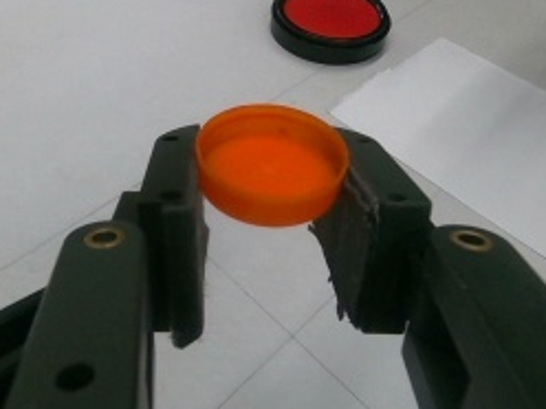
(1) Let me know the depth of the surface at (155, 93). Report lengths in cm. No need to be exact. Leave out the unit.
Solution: 24
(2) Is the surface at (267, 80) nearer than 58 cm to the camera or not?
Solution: yes
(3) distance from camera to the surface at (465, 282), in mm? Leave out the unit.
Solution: 69
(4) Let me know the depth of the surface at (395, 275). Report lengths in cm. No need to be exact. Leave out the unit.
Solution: 9
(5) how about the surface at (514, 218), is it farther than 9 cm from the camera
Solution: yes
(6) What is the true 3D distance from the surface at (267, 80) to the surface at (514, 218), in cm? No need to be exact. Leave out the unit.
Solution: 14
